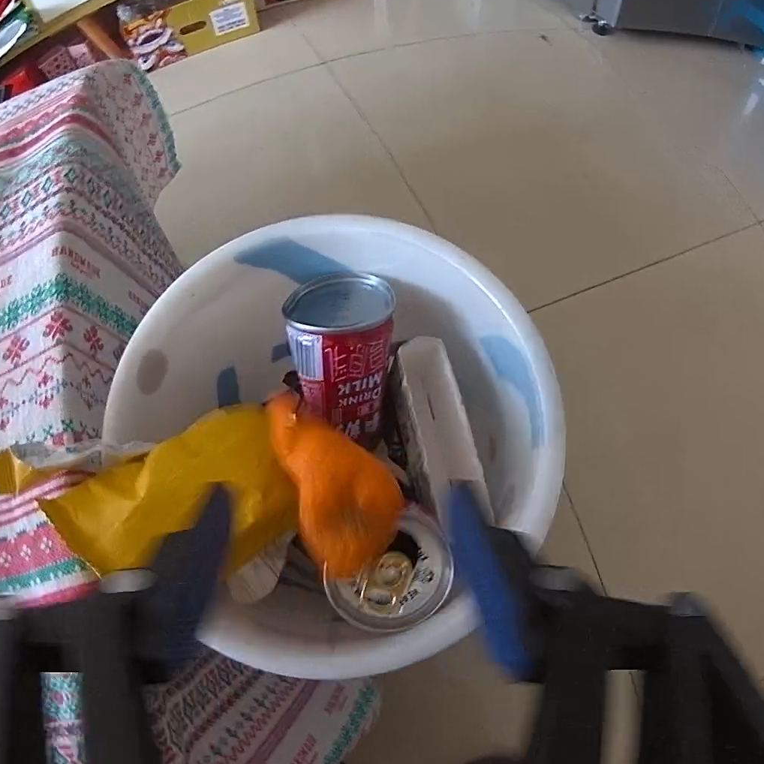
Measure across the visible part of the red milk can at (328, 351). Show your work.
Physical size ≈ 4.3 cm
Endpoints: (288, 345), (387, 361)
Size in pixels = √((387 − 288)² + (361 − 345)²) = 100 px
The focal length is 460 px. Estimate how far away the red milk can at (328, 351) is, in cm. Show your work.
Distance = focal length × physical size / size in pixels = 460 × 4.3 / 100 = 19.8 cm
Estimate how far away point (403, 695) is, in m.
0.375
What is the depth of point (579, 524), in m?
0.417
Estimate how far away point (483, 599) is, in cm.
7.8
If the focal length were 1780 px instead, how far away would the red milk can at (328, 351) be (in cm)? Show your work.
Distance = focal length × physical size / size in pixels = 1780 × 4.3 / 100 = 76.5 cm
